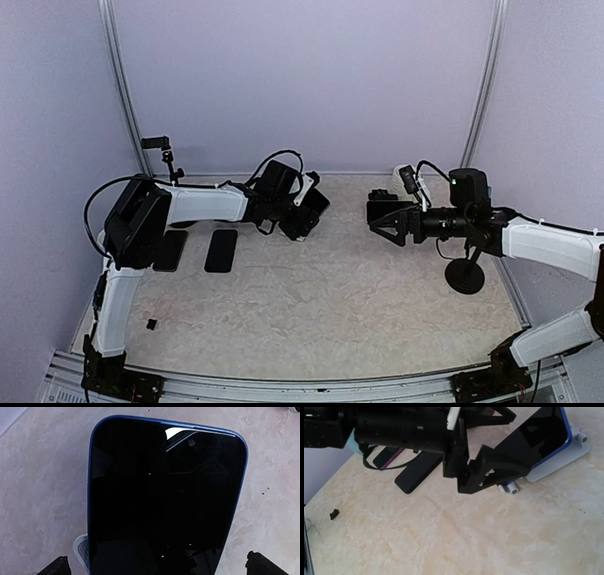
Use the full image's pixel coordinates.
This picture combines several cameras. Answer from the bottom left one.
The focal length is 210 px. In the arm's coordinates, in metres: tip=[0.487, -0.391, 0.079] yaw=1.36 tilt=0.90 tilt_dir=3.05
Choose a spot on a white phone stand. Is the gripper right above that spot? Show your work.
White phone stand: at (81, 551)
Going straight down, the gripper lands at: (160, 568)
Offset right in the picture ≈ -0.046 m
Offset up in the picture ≈ 0.008 m
Picture right, in the arm's axes = (cos(yaw), sin(yaw)) = (cos(1.36), sin(1.36)) = (0.209, 0.978)
Picture up, in the arm's axes = (-sin(yaw), cos(yaw)) = (-0.978, 0.209)
Move = offset right · picture right + offset up · picture up = -0.046 · (0.209, 0.978) + 0.008 · (-0.978, 0.209) = (-0.017, -0.043) m
New position = tip + move = (0.487, -0.391) + (-0.017, -0.043) = (0.470, -0.434) m
Distance to move = √((-0.017)² + (-0.043)²) = 0.046 m
Lined up (within 0.02 m)? 0.046 ≥ 0.02, so no
